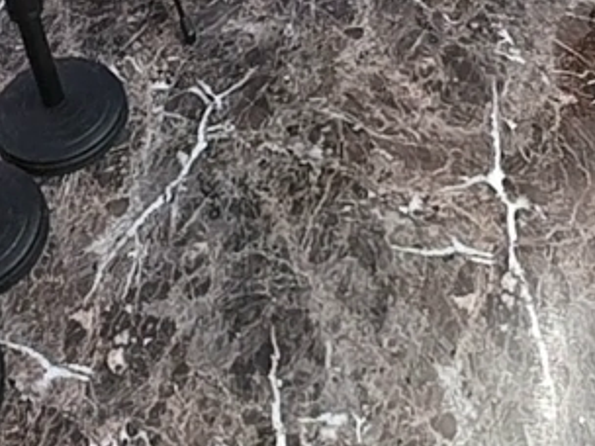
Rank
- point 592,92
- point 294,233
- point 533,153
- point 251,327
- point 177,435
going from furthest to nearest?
point 592,92
point 533,153
point 294,233
point 251,327
point 177,435

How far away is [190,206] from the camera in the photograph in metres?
0.456

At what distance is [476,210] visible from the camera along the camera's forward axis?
0.460 m

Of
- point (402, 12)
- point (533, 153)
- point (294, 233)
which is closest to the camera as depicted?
point (294, 233)

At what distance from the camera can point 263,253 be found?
1.441 ft

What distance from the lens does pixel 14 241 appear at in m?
0.419

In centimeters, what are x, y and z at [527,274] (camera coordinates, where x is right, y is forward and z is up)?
(15.4, 43.4, -3.6)

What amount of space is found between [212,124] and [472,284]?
0.727 ft

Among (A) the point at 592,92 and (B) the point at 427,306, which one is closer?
(B) the point at 427,306

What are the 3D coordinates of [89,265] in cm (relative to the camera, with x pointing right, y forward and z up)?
(-13.7, 43.0, -2.9)

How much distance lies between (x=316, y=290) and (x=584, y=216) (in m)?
0.205

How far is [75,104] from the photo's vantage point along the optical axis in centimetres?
48.1

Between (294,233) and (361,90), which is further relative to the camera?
(361,90)

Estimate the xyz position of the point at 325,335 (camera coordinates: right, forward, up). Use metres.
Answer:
(0.017, 0.411, -0.069)

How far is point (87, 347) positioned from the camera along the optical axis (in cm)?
40.1

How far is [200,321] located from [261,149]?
0.456 feet

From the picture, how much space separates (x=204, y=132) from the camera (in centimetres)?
49.1

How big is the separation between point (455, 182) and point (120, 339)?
0.254 meters

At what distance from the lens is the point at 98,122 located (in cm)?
47.3

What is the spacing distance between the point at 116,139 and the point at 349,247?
0.190 m

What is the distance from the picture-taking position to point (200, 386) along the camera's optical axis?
391 mm

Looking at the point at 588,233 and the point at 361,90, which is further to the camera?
the point at 361,90

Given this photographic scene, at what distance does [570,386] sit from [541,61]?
289mm
